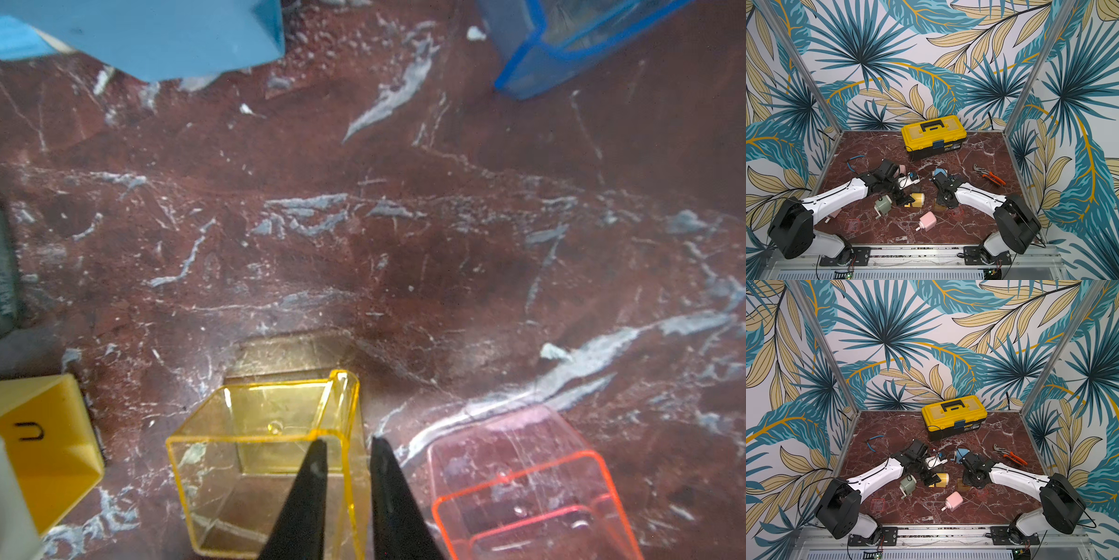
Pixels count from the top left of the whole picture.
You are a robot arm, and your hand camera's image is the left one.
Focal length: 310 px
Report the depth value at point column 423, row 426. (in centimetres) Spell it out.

thirteen centimetres

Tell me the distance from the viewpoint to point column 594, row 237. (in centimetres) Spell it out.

eleven centimetres

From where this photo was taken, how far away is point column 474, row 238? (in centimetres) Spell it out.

eleven centimetres

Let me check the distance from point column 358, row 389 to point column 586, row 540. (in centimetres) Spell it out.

eleven centimetres

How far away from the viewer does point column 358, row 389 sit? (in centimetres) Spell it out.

twelve centimetres

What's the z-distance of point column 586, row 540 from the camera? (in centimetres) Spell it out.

fourteen centimetres

